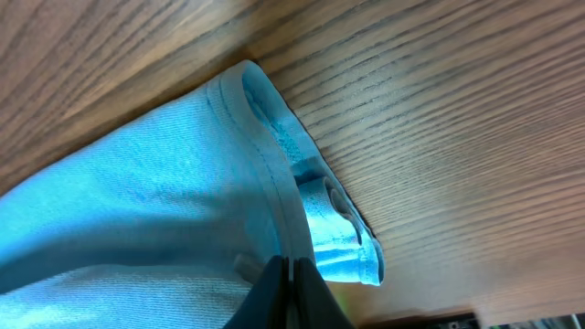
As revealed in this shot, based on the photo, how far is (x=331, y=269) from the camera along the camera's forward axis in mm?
199

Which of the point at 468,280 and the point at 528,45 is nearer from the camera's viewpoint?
the point at 528,45

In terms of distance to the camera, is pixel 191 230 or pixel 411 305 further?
pixel 411 305

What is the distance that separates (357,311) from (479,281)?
12.1 cm

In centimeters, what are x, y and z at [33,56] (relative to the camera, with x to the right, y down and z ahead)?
(-10.3, -4.3, 11.8)

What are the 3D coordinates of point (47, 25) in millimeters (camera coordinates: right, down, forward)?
(-90, -52, 110)

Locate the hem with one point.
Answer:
(258, 151)

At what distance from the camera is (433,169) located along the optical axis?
0.529 feet

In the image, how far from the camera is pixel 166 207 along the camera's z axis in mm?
161

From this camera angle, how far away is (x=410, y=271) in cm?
24.8

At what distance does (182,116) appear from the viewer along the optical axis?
13.0 centimetres

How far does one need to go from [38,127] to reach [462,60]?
0.640ft

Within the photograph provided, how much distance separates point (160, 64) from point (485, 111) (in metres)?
0.144

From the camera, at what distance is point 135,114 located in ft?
0.452

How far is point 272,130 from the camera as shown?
13.6cm

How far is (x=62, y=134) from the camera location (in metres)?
0.147

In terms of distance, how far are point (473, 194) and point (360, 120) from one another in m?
0.094

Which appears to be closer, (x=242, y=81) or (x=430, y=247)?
(x=242, y=81)
